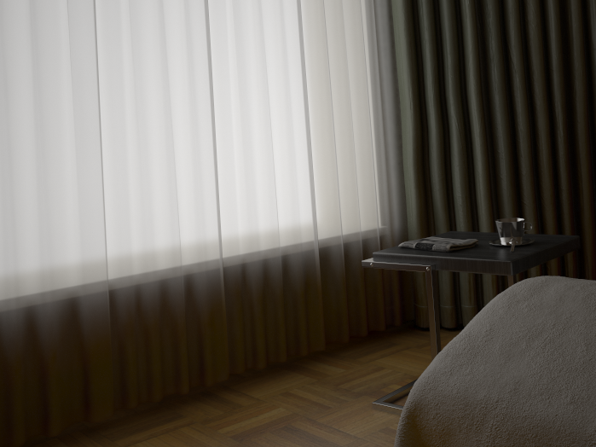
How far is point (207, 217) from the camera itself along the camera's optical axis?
112 inches

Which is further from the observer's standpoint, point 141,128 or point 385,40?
point 385,40

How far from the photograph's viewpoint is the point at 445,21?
3285 mm

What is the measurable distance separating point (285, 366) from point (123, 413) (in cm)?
68

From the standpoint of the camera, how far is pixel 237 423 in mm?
2607

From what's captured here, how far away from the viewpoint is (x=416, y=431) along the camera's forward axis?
5.64 feet

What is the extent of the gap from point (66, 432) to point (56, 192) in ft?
2.63

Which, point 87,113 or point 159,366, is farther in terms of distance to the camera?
point 159,366

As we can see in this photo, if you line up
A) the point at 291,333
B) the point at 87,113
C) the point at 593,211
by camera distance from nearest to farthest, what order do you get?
the point at 87,113 → the point at 291,333 → the point at 593,211

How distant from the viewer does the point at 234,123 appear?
2944 millimetres

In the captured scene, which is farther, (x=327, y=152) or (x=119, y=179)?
(x=327, y=152)

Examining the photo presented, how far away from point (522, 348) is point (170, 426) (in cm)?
136

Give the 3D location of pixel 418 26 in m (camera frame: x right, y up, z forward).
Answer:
(0.55, 0.90, 3.38)

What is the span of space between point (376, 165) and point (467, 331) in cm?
167

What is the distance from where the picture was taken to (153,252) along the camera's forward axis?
273 cm

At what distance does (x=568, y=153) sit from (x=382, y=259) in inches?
51.3

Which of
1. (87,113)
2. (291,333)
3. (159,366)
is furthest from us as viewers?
(291,333)

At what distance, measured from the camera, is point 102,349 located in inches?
103

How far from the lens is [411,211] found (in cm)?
346

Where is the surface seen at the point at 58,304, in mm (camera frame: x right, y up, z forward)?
(-772, -256, 2541)

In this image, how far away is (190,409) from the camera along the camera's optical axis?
2.78 meters

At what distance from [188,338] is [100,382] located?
36 cm

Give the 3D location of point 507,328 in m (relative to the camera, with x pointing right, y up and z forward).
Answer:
(0.49, -0.24, 1.78)
